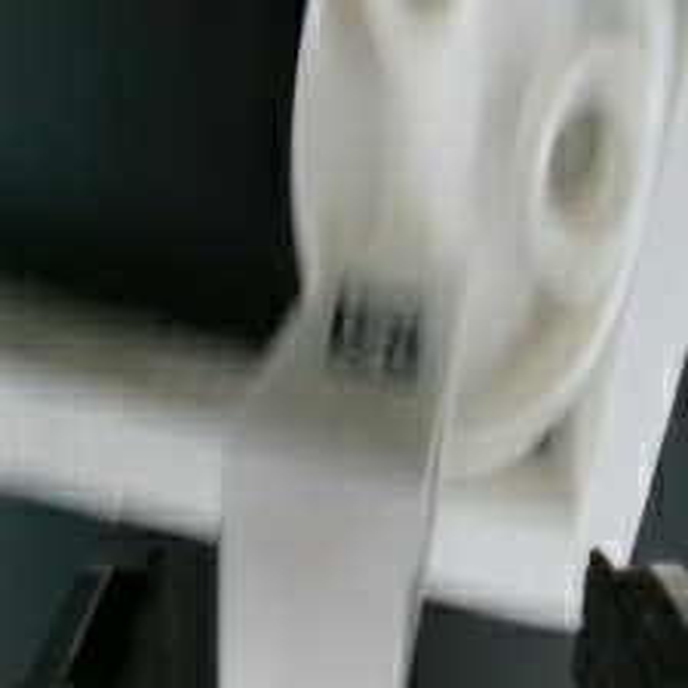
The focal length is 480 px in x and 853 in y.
What's the length of the vector from the surface at x=508, y=90 to the surface at x=508, y=373? Reply in plain English. Answer: Just about 5.2 cm.
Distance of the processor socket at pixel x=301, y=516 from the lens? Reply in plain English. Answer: I don't see the processor socket anywhere in the frame.
The round socket at pixel x=585, y=170 — depth? Reply in plain English. Answer: 14.9 cm or so.
camera to the surface at x=585, y=327 distance pls
Reply in plain English. Answer: Close to 15.1 cm.
